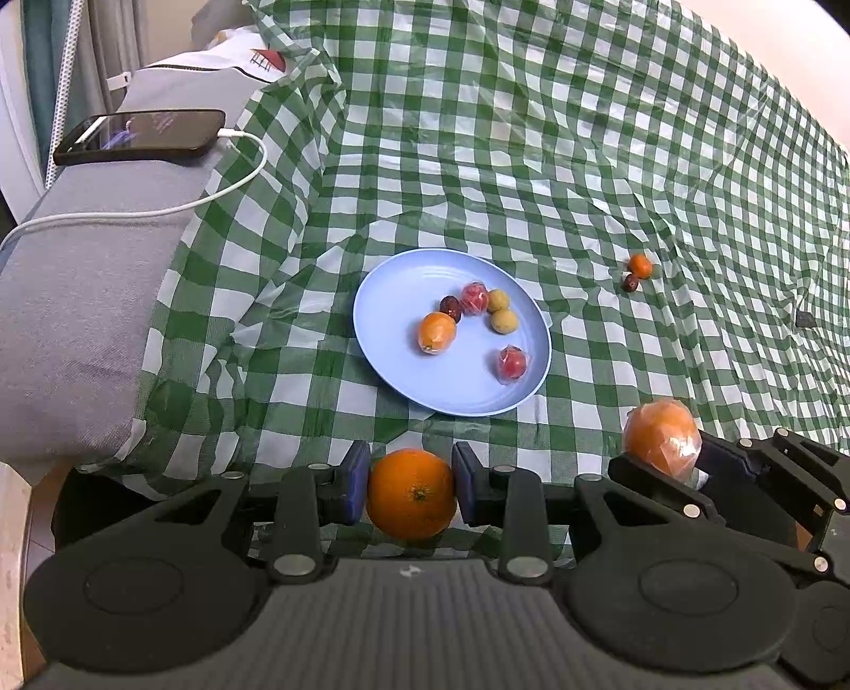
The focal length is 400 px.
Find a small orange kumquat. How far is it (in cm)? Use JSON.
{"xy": [639, 265], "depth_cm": 50.5}
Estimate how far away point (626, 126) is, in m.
0.580
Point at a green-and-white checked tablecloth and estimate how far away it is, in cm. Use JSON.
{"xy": [531, 158], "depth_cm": 59.5}
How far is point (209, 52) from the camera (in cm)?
34.2
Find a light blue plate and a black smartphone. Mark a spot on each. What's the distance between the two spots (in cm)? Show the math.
Light blue plate: at (468, 393), depth ≈ 36.1 cm
Black smartphone: at (141, 135), depth ≈ 23.8 cm
Difference in the image plane ≈ 35.8 cm
Depth difference = 36.1 − 23.8 = 12.3 cm
Total distance = √(difference in the image plane² + depth difference²) = √(35.8² + 12.3²) = 37.9 cm
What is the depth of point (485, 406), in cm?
35.1
